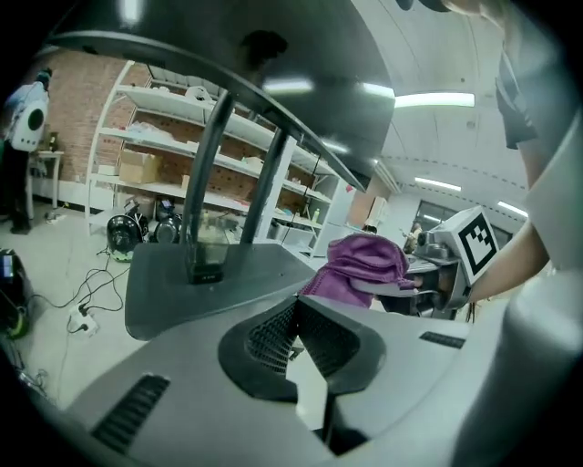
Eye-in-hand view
The actual distance between the spot at pixel (308,155) and the spot at pixel (299,192) is close to 2.8 feet.
The actual distance between the spot at pixel (336,180) and the spot at pixel (405,195) is close to 12.6 feet.
In this image, the depth of the spot at pixel (235,129) is roughly 4.5 feet.
The depth of the spot at pixel (405,195) is 13.3 feet.
Comparing the spot at pixel (167,198) and the spot at pixel (336,180), the smaller distance from the camera belongs to the spot at pixel (167,198).
Looking through the camera, the spot at pixel (308,155) is about 5.2 feet away.
